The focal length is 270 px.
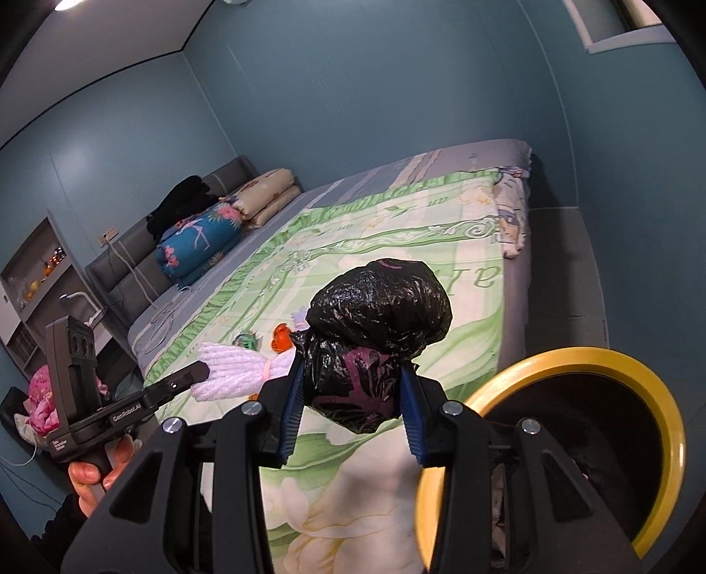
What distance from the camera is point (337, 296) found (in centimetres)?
10.7

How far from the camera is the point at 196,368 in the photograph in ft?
0.67

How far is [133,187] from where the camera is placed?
1.62 m

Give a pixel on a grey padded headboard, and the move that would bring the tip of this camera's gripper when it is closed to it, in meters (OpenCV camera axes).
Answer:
(122, 247), offset (-1.784, -0.337, 1.384)

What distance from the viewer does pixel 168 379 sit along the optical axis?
0.18 meters

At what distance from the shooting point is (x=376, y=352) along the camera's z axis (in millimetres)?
104

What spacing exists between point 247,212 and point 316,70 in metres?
1.14

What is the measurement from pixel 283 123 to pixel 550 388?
232.9 centimetres

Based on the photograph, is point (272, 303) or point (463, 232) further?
point (272, 303)

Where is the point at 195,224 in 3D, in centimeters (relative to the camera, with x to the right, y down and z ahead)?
(-101.7, -40.3, 151.4)

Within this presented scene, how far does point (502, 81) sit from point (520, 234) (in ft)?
3.63

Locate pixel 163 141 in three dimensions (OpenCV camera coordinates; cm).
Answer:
(-172.8, -132.9, 176.4)

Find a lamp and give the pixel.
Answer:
(70, 3)

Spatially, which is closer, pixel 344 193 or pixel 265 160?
pixel 344 193

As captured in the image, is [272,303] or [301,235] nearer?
[272,303]

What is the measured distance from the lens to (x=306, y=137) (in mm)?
1868

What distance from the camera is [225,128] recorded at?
7.201ft

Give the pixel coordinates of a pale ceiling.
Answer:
[111, 39]

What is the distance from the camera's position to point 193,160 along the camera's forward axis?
80.37 inches

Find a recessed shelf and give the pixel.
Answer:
(39, 270)

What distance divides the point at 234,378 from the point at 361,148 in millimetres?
1847

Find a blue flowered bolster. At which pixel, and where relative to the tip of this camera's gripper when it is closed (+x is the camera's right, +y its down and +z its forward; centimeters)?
(199, 243), offset (-96.7, -31.2, 136.8)
